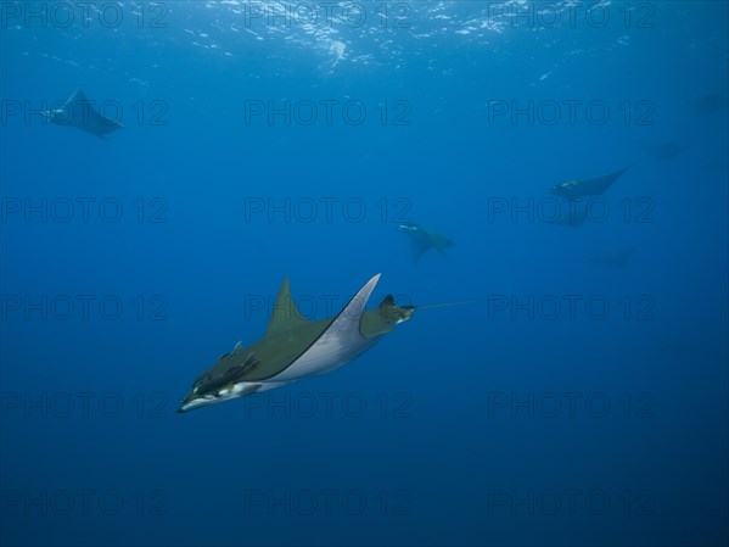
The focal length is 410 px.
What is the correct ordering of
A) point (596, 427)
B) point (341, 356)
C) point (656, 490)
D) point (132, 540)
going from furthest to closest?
point (596, 427), point (656, 490), point (132, 540), point (341, 356)

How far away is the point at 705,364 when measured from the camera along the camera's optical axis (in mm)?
24481

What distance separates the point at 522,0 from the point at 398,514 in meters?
17.9

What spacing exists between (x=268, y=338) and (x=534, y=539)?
11.9 metres

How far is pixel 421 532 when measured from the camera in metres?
11.7

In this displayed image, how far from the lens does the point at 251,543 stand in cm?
1122

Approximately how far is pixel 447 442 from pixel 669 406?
1161 cm

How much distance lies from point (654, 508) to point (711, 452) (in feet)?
15.2

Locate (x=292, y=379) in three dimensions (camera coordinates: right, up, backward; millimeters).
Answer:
(-576, -851, -3274)

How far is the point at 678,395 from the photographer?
20.4 m

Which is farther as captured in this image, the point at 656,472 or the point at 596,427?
the point at 596,427

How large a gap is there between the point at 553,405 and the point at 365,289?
2184 centimetres

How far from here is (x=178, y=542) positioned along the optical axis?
11.5 metres

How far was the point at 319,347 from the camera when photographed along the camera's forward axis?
3.02 metres

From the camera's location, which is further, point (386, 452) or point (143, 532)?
point (386, 452)

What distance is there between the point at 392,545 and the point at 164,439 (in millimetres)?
9987

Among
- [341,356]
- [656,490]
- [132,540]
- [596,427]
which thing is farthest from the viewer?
[596,427]

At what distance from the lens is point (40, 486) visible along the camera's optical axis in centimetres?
1370

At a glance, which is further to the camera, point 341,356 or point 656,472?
point 656,472

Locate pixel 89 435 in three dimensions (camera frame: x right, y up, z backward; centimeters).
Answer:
(-1141, -673, -1693)

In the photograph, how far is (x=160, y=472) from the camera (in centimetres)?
1396

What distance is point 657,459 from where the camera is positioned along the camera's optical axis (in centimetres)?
1521

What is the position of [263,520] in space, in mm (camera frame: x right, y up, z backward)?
(-2911, -7126, -11763)
